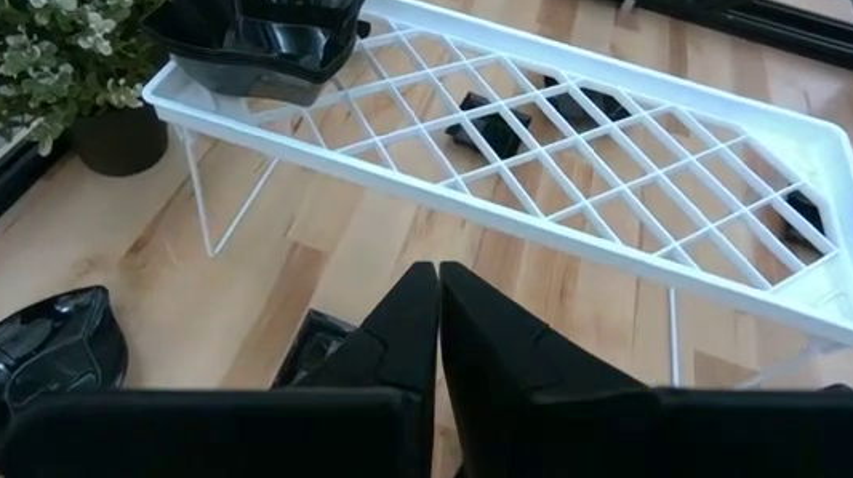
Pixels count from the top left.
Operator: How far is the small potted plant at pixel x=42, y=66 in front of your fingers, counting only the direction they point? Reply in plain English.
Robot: In the pointing direction, the distance still to close between the jaws and the small potted plant at pixel x=42, y=66 is 17.0 centimetres.
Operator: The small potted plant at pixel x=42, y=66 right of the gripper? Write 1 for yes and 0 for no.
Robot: 0
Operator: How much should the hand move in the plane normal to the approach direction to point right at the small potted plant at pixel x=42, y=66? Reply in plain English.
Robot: The sideways and vertical offset from the gripper's axis to the small potted plant at pixel x=42, y=66 is 18.8 centimetres to the left and 3.0 centimetres up.
